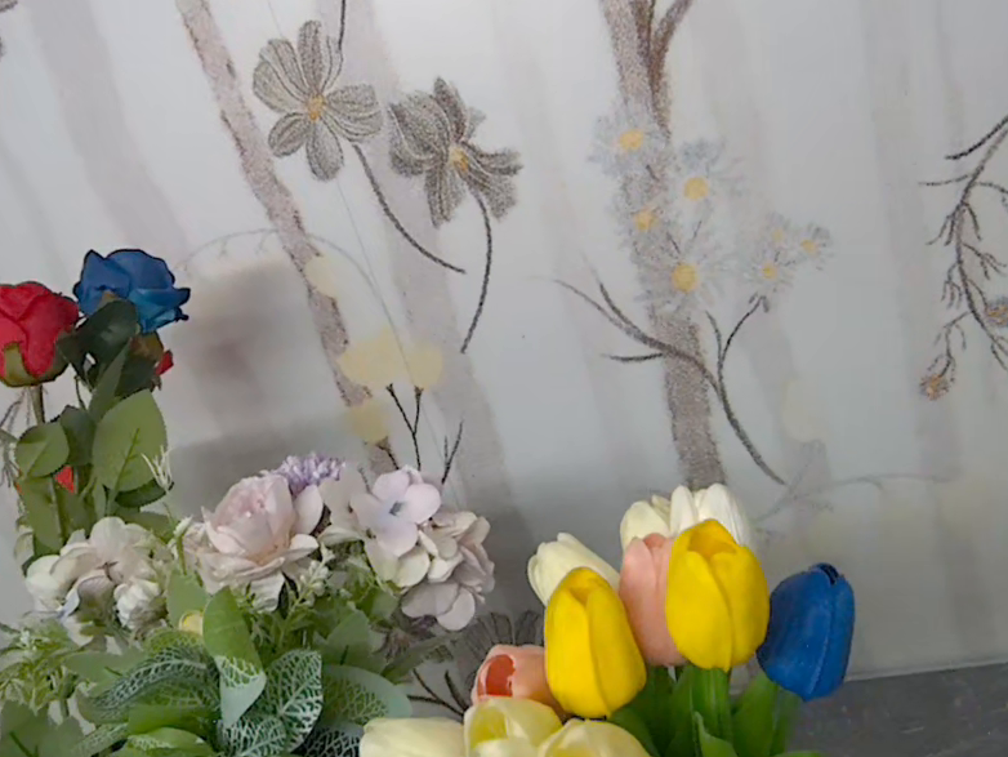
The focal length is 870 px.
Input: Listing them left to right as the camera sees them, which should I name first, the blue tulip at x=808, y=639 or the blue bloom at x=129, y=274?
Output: the blue bloom
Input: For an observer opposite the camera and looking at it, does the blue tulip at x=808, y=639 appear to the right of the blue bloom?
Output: no
